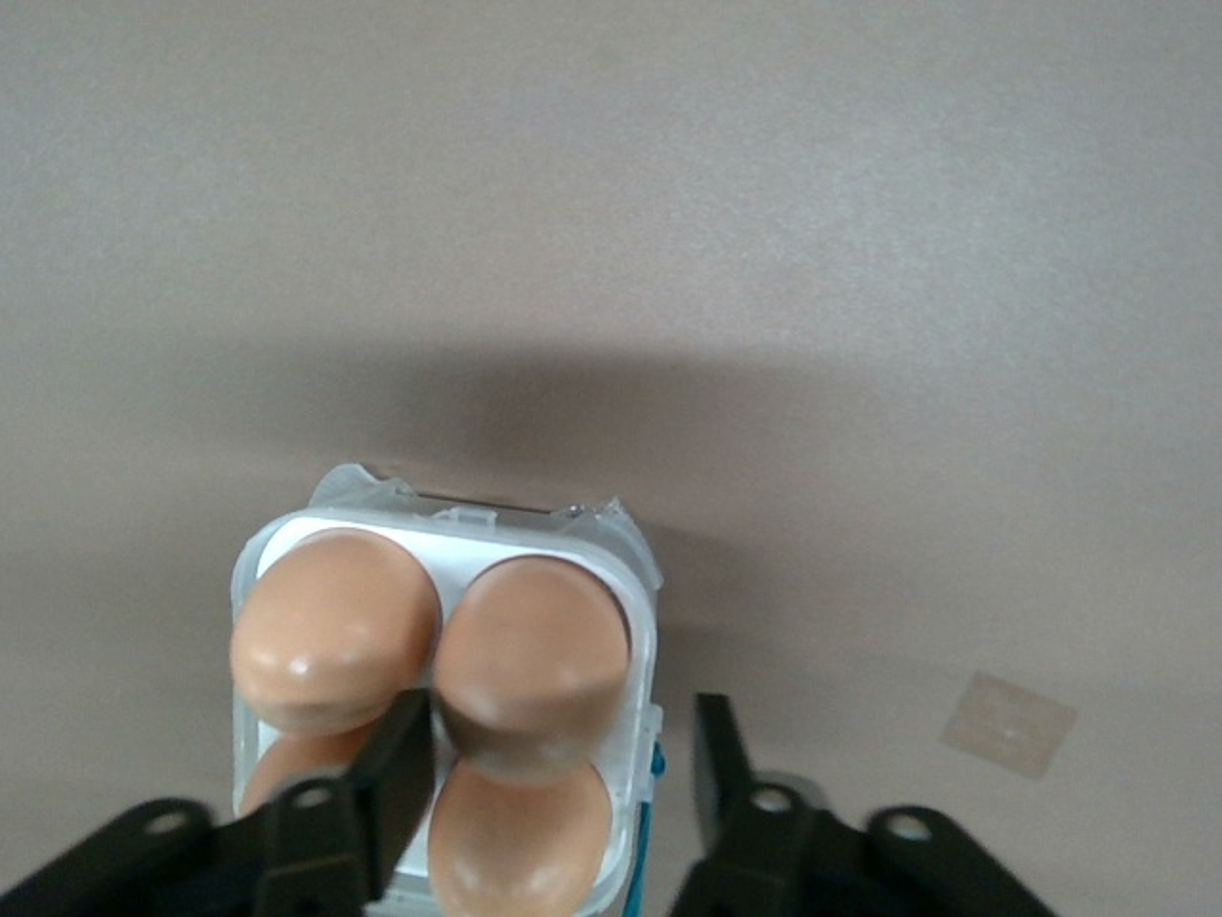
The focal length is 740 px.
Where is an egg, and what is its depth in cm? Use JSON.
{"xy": [337, 625], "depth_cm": 14.4}
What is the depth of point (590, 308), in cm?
18.8
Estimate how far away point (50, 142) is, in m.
0.194
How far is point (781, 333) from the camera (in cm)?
18.5
